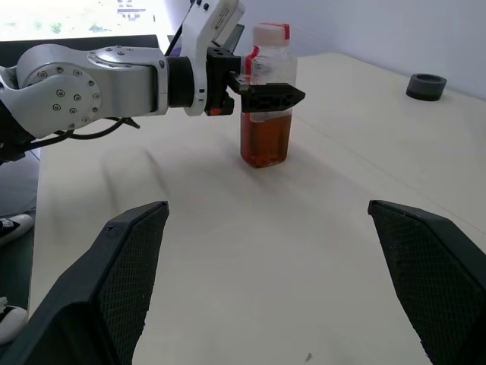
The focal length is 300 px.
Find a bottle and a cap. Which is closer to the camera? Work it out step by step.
Bottle: pixel (266, 131), depth ≈ 35.1 cm
Cap: pixel (269, 34), depth ≈ 29.7 cm
Depths: 29.7 < 35.1
Answer: cap
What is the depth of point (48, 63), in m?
0.234
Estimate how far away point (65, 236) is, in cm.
30.0
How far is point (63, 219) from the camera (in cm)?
31.9
